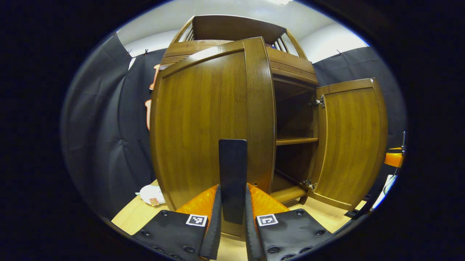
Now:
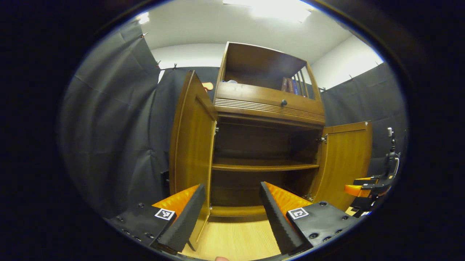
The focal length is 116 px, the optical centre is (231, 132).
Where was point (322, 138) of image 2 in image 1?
[317, 101]
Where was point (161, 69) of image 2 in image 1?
[132, 57]
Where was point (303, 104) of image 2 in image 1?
[284, 59]
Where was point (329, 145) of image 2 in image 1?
[328, 110]
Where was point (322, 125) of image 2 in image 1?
[314, 84]
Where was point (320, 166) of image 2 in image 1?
[320, 139]
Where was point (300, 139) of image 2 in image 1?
[287, 108]
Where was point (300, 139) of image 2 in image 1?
[288, 109]
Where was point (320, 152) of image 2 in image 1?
[316, 120]
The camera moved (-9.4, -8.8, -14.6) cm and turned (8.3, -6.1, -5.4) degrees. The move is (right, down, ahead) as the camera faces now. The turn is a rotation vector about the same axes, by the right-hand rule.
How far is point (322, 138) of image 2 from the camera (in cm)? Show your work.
Same point in image 1: (317, 101)
Lens distortion: too large to triangulate
Estimated depth ~ 46.1 cm
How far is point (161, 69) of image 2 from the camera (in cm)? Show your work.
Same point in image 1: (132, 57)
Lens distortion: too large to triangulate
Estimated depth ~ 101.7 cm
